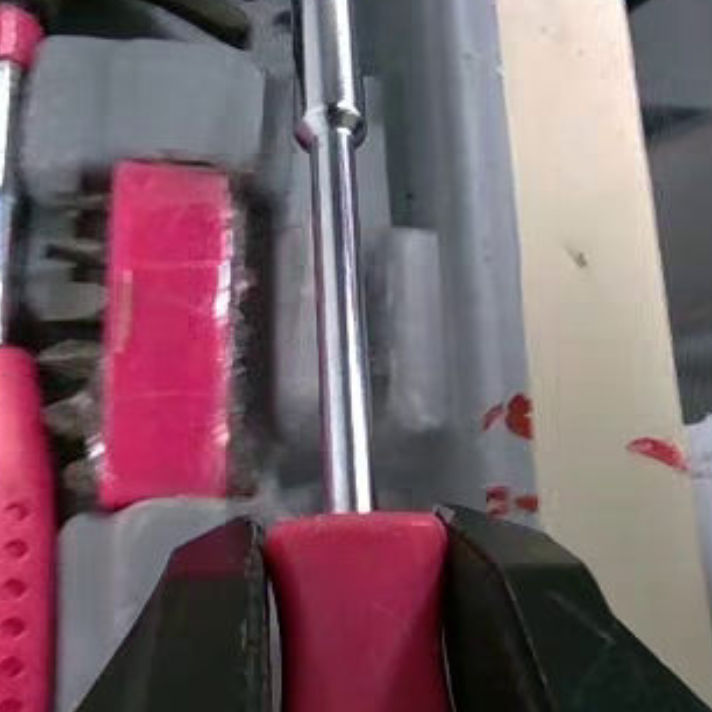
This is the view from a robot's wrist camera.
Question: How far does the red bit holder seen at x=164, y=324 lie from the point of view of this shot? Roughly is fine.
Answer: around 12cm

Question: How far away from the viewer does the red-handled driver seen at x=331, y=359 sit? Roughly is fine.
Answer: around 11cm

